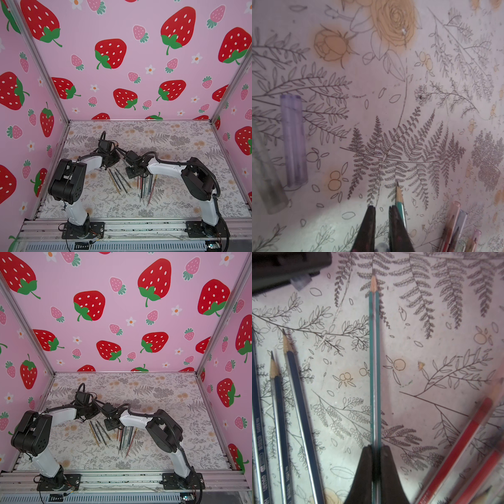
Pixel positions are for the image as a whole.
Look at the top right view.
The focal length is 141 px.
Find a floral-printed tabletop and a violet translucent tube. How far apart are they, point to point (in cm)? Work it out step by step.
Floral-printed tabletop: pixel (448, 65), depth ≈ 14.1 cm
Violet translucent tube: pixel (293, 142), depth ≈ 7.8 cm
Difference across the image ≈ 13.4 cm
Depth difference = 14.1 - 7.8 = 6.3 cm
Total distance = √(difference across the image² + depth difference²) = √(13.4² + 6.3²) = 14.8 cm
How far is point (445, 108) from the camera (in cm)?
14.6
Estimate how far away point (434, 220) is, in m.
0.160
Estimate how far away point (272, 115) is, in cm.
7.2
